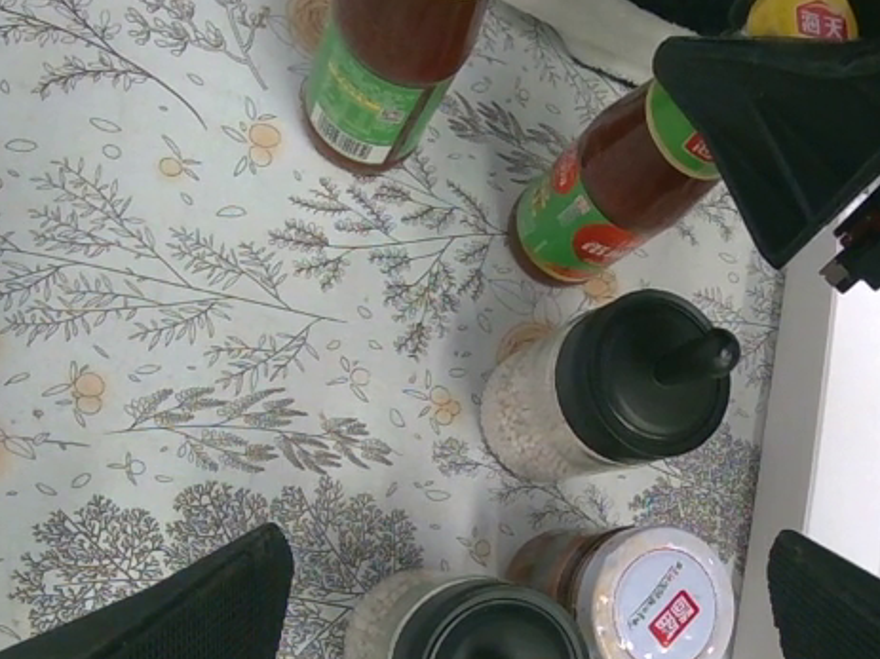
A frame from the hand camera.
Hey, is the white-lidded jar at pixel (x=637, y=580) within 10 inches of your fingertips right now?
Yes
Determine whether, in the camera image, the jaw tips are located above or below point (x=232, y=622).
Above
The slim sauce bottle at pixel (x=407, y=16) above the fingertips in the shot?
Yes
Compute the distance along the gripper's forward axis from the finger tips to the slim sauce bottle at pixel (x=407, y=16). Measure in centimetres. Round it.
19 centimetres
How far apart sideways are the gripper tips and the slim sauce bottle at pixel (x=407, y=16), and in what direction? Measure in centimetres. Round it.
Left 4 centimetres
